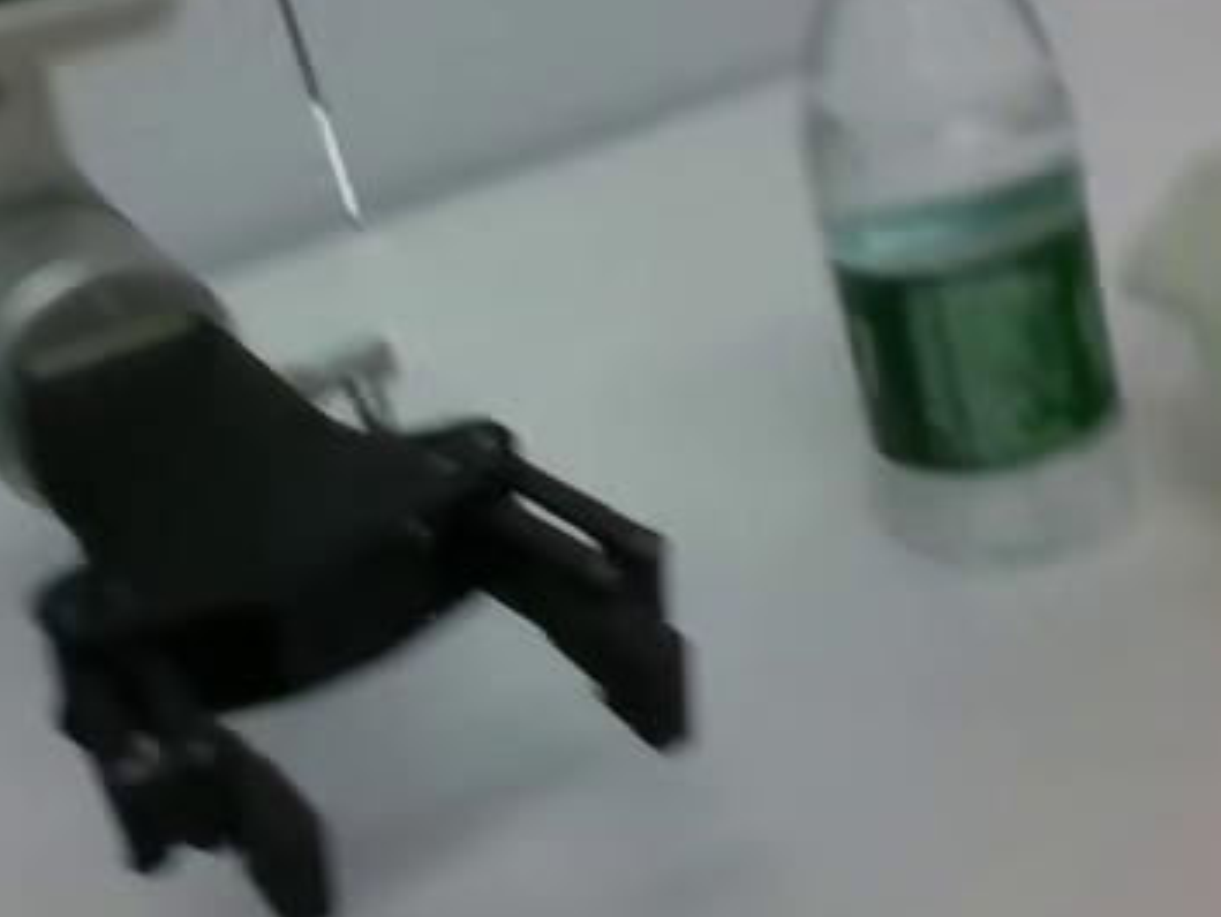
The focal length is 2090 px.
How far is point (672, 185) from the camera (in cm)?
80.9
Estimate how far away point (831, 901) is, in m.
0.403
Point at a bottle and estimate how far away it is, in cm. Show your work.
Location: (939, 115)
Endpoints: (818, 209), (1080, 165)
Span in the image = sqrt((1080 - 818)**2 + (209 - 165)**2) = 266 px
Actual span ~ 5.8 cm
Depth = focal length * actual span / span in the image = 2090 * 5.8 / 266 = 45.6 cm
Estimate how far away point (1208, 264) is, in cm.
50.3
